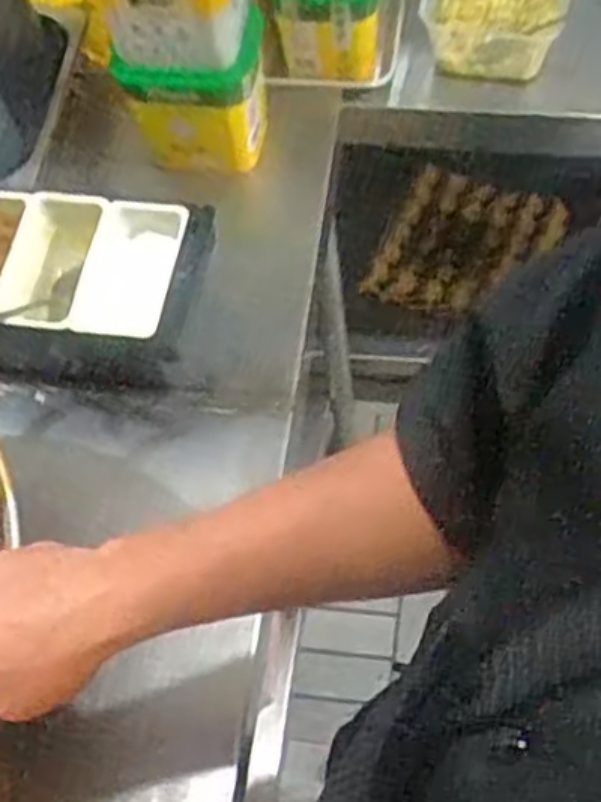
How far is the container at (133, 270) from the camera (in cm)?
84.1
